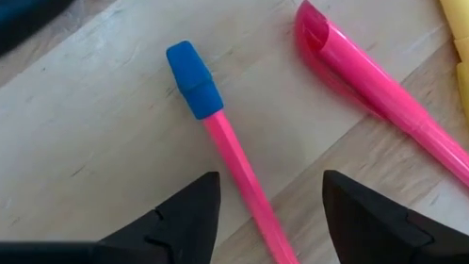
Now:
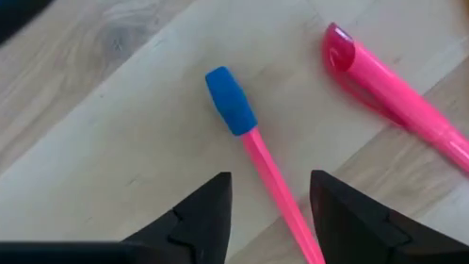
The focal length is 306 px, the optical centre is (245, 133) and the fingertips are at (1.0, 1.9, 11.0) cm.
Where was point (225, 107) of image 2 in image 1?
[188, 84]
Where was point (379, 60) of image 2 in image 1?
[354, 43]
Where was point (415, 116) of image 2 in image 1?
[394, 105]
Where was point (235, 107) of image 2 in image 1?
[200, 84]
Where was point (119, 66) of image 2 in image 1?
[68, 36]
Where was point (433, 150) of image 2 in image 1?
[411, 144]
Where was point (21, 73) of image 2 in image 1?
out of view
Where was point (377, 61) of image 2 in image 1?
[352, 43]
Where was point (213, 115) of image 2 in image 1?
[173, 98]
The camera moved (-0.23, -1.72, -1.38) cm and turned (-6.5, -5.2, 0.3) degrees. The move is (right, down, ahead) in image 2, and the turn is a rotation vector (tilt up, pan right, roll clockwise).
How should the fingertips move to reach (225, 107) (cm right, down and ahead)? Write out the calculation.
Same point in image 1: (188, 84)
Lens distortion: small
Without the rotation = (188, 84) rotated by (6.5, 5.2, -0.3) degrees = (215, 49)
Parallax in y = 49 − 107 = -58 px
Pixels from centre = 49 − 133 = -84 px
Depth = (focal length × move down − pixels from centre × move ahead) ÷ parallax = (306 × (-1.72) − (-84) × (-1.38)) ÷ (-58) = (-526.32 − 115.92) ÷ (-58) = -642.24 ÷ (-58) = 11.1 cm
Right of the camera = (x − centre x) × depth ÷ focal length = (225 − 245) × 11.1 ÷ 306 = -0.7 cm
Down from the camera = (y − centre y) × depth ÷ focal length = (107 − 133) × 11.1 ÷ 306 = -0.9 cm
Offset = (right, down, depth) − fingertips = (-0.7, -0.9, 11.1) − (1.0, 1.9, 11.0) = (-1.7, -2.8, 0.1) cm
Between the fingers? no
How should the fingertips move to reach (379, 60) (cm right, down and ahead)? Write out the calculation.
Same point in image 1: (354, 43)
Lens distortion: small
Without the rotation = (354, 43) rotated by (6.5, 5.2, -0.3) degrees = (391, -1)
Parallax in y = -1 − 60 = -61 px
Pixels from centre = -1 − 133 = -134 px
Depth = (focal length × move down − pixels from centre × move ahead) ÷ parallax = (306 × (-1.72) − (-134) × (-1.38)) ÷ (-61) = (-526.32 − 184.92) ÷ (-61) = -711.24 ÷ (-61) = 11.7 cm
Right of the camera = (x − centre x) × depth ÷ focal length = (379 − 245) × 11.7 ÷ 306 = 5.1 cm
Down from the camera = (y − centre y) × depth ÷ focal length = (60 − 133) × 11.7 ÷ 306 = -2.8 cm
Offset = (right, down, depth) − fingertips = (5.1, -2.8, 11.7) − (1.0, 1.9, 11.0) = (4.1, -4.7, 0.7) cm
Between the fingers? no
